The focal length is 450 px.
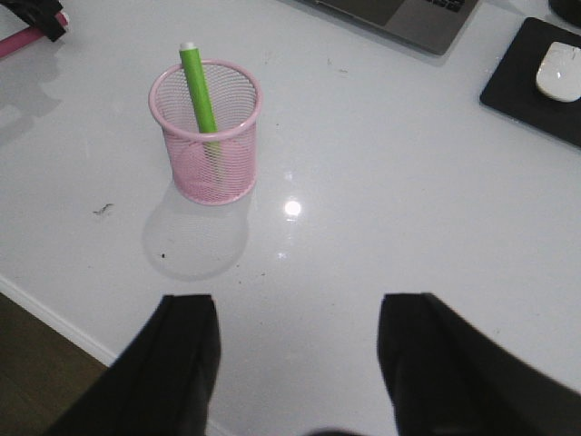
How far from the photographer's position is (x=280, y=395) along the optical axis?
0.337 meters

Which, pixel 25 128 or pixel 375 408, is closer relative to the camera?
pixel 375 408

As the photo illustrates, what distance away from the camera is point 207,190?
1.317 feet

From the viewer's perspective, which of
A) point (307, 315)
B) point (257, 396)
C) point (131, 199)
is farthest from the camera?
point (131, 199)

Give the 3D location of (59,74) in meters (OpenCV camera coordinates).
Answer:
(-0.254, -0.148, 0.501)

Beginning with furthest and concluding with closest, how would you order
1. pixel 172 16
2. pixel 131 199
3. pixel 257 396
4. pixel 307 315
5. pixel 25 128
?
pixel 172 16 → pixel 25 128 → pixel 131 199 → pixel 307 315 → pixel 257 396

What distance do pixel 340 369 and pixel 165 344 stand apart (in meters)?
0.283

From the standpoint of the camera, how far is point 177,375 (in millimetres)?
83

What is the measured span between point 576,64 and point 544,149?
128mm

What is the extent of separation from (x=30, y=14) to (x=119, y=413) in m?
0.511

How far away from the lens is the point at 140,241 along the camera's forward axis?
1.304 ft

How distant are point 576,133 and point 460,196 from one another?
0.172 meters

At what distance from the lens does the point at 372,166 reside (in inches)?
18.07

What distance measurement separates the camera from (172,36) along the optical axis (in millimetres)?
547

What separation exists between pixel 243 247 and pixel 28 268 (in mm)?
180

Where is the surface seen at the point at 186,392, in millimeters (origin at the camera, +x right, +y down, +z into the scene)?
(-18, 33, 81)

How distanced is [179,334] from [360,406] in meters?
0.280

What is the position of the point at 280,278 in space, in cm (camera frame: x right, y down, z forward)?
(-0.6, 6.1, 38.7)

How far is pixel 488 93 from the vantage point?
1.719 ft

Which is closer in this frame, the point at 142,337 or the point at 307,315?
the point at 142,337

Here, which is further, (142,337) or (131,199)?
(131,199)

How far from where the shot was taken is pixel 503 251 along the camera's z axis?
1.361 feet

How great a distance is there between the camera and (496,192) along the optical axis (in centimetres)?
45.1
